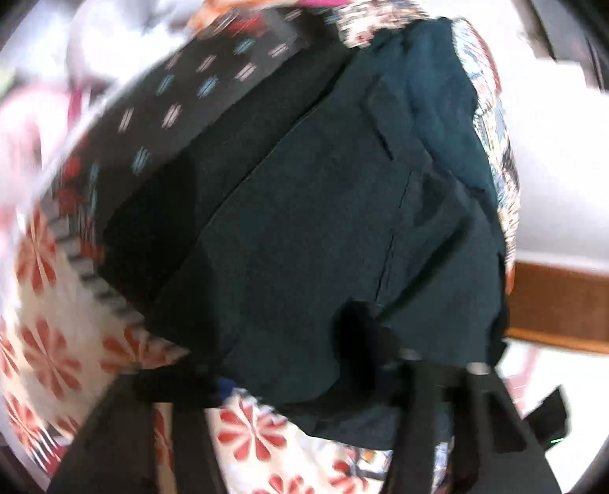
<question>What's the range from the camera to the spot at pixel (x=181, y=277)? Answer in centimetres. Round it.</question>
<answer>8 cm</answer>
<question>Give the 3D distance separating the spot at pixel (x=315, y=330) and the spot at pixel (x=229, y=263). Answer in centimetres. Round it.</question>
<answer>5 cm</answer>
<question>The spot at pixel (x=146, y=71) is how far from the camera? Answer in centimetres. Round it.</question>
<answer>8 cm</answer>
<question>distance camera the spot at pixel (x=229, y=263)
Answer in centimetres. Round it.</question>
<answer>9 cm</answer>
<question>Estimate the camera's range to the spot at pixel (x=315, y=330). Answer in centimetres. Round it.</question>
<answer>10 cm</answer>
